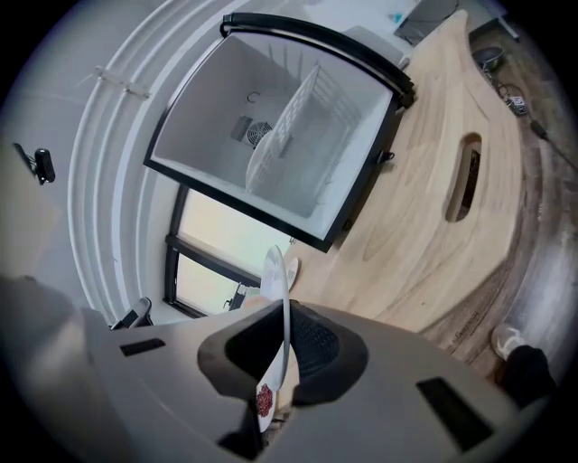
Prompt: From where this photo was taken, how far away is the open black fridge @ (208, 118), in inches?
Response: approximately 11.2 inches

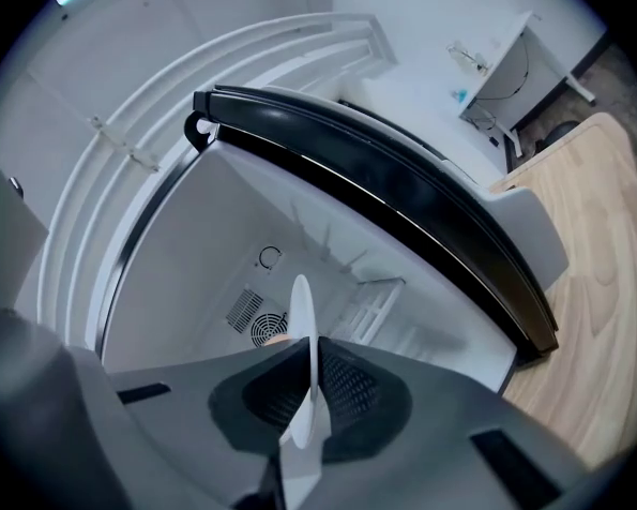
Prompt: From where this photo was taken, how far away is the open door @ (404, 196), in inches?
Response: approximately 3.7 inches

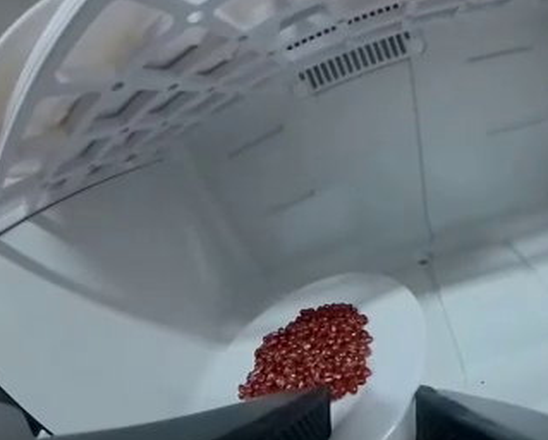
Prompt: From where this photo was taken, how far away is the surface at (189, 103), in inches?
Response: approximately 6.2 inches

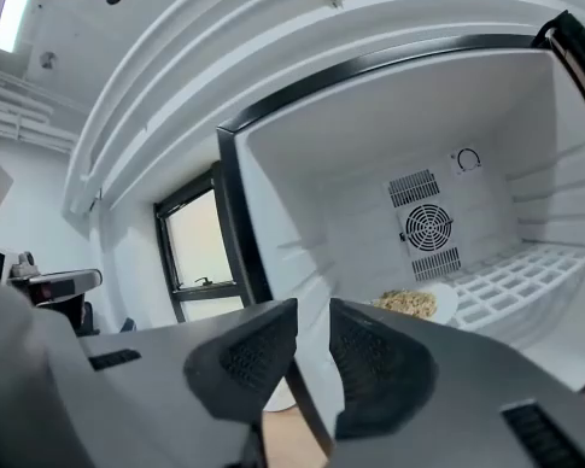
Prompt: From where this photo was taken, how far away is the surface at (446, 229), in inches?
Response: approximately 9.9 inches

